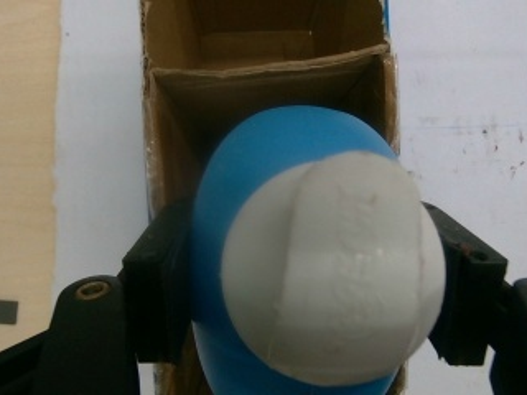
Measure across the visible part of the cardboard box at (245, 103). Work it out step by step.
True size ≈ 10.0 cm
Edges: (145, 106), (396, 101)
Size in pixels = √((396 - 145)² + (106 - 101)²) = 251 px
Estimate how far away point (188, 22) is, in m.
0.241
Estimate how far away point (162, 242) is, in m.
0.076
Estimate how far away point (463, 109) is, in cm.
30.8
